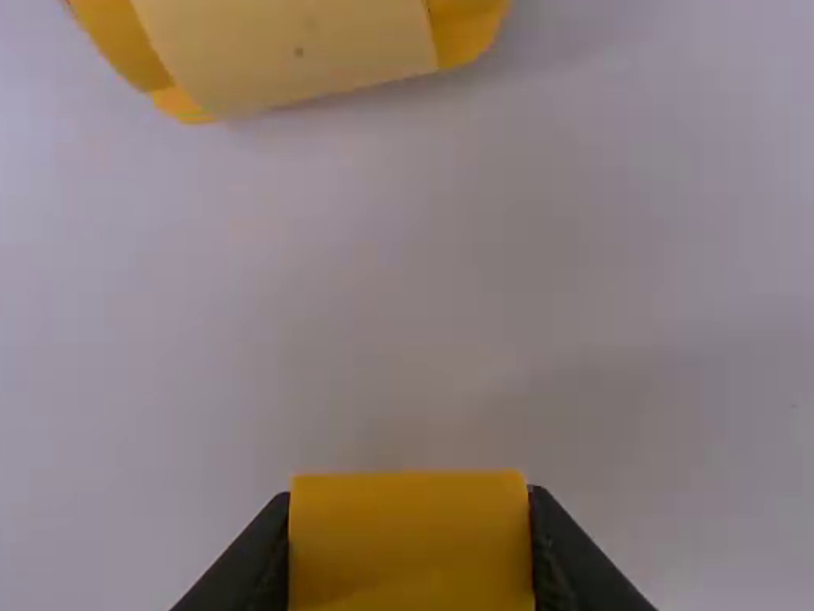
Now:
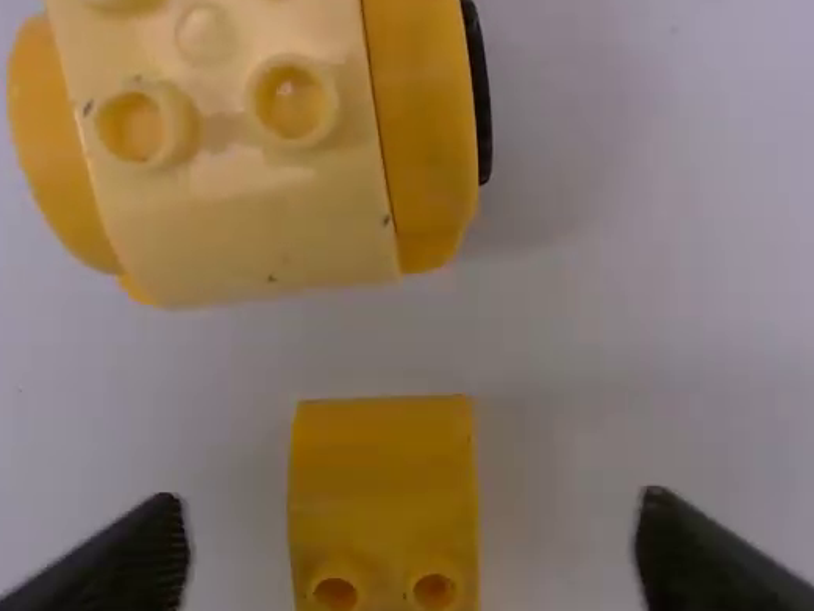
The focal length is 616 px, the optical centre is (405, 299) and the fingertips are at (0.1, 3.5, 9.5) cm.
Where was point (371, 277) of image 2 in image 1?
[401, 51]
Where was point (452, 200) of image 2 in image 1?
out of view
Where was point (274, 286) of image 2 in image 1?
[305, 66]
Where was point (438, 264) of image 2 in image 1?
[475, 54]
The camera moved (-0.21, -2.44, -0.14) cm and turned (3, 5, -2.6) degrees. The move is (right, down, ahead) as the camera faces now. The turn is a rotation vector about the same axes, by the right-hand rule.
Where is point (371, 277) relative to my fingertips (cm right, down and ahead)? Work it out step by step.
Match in image 1: (401, 51)
Lens distortion: small
Without the rotation = (401, 51) rotated by (-3, -5, 2.6) degrees = (358, 86)
Disparity in y = 86 - 277 = -191 px
Pixels from centre = 86 - 299 = -213 px
Depth = (focal length * move down - pixels from centre * move ahead) / disparity = (616 * (-2.44) - (-213) * (-0.14)) / (-191) = (-1503.04 - 29.82) / (-191) = -1532.86 / (-191) = 8.0 cm
Right of the camera = (x - centre x) * depth / focal length = (371 - 405) * 8.0 / 616 = -0.4 cm
Down from the camera = (y - centre y) * depth / focal length = (277 - 299) * 8.0 / 616 = -0.3 cm
Offset = (right, down, depth) - fingertips = (-0.4, -0.3, 8.0) - (0.1, 3.5, 9.5) = (-0.5, -3.8, -1.5) cm
If I closed now, would that point be between the fingertips? no
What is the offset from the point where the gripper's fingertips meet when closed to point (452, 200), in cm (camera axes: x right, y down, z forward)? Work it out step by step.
Match in image 1: out of view, so can't triangulate
Depth ~ 7.5 cm
Right of the camera = (x - centre x) * depth / focal length = (452 - 405) * 7.5 / 616 = 0.6 cm
Down from the camera = (y - centre y) * depth / focal length = (200 - 299) * 7.5 / 616 = -1.2 cm
Offset = (right, down, depth) - fingertips = (0.6, -1.2, 7.5) - (0.1, 3.5, 9.5) = (0.5, -4.7, -2.0) cm
If I closed now, would that point be between the fingertips? no
